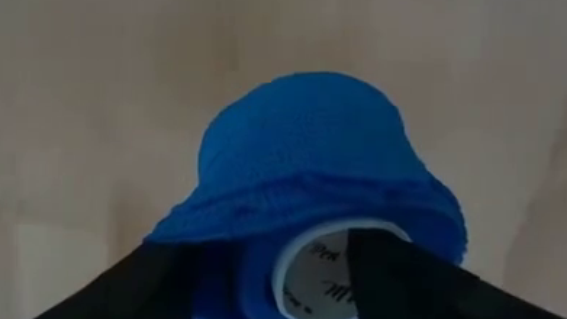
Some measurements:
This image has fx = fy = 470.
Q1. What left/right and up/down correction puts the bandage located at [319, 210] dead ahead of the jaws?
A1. 0.8 centimeters to the right / 1.5 centimeters up

